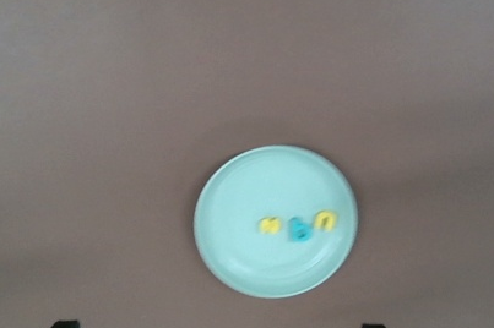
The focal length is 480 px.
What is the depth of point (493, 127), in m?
0.595
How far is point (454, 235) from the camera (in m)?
0.624
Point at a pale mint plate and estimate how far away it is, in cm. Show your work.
Position in the image: (280, 185)
Edge pixels: (194, 221), (357, 221)
Span in pixels = 357 − 194 = 163 px
Actual span ≈ 20.1 cm
Depth = focal length × actual span ÷ span in pixels = 480 × 20.1 ÷ 163 = 59.2 cm
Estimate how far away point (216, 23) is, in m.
0.554
